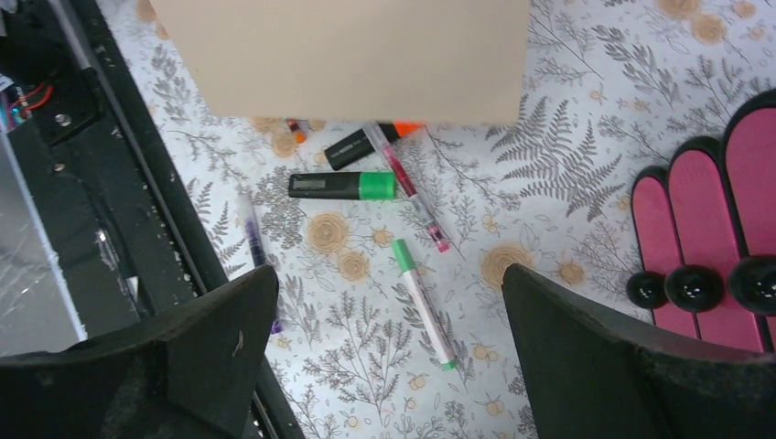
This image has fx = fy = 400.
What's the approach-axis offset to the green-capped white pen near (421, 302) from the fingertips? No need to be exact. 9 cm
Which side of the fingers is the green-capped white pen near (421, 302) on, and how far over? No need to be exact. Right: 3 cm
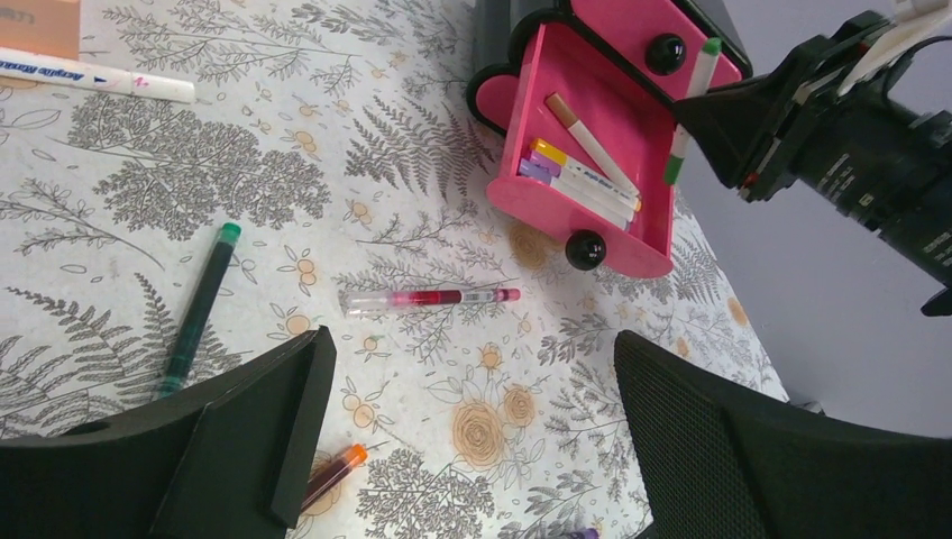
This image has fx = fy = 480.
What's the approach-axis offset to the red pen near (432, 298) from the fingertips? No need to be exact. 11 cm
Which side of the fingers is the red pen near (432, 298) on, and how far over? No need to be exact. Left: 3 cm
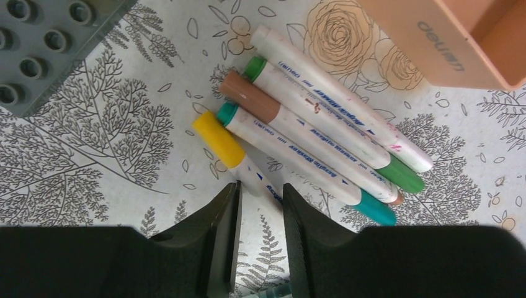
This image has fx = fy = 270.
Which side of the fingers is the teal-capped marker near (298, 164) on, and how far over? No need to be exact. Right: 2 cm
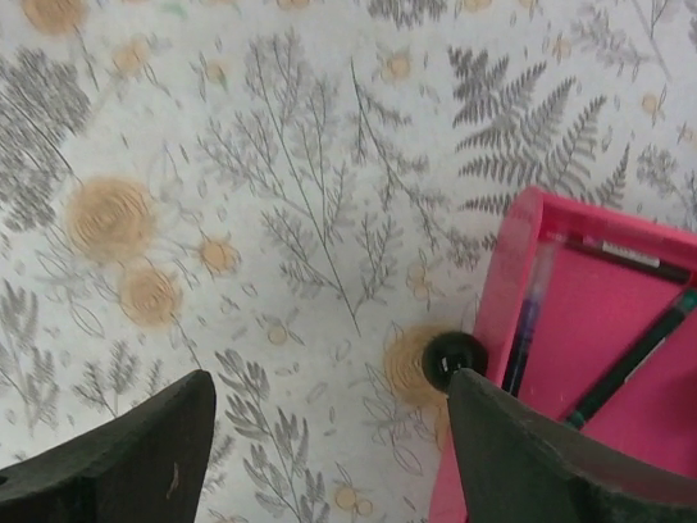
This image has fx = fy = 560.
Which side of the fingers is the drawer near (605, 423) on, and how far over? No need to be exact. Right: 14 cm
